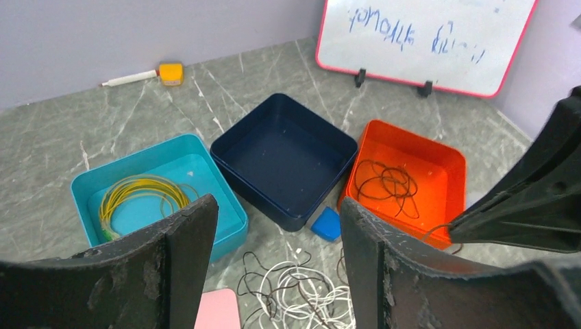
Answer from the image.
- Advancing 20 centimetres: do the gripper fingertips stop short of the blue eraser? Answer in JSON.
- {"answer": false}
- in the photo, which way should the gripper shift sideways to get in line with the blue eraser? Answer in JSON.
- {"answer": "right"}
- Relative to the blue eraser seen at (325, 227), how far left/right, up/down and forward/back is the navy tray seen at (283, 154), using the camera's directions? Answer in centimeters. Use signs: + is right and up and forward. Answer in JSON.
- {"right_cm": -6.6, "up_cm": 11.4, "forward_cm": 8.6}
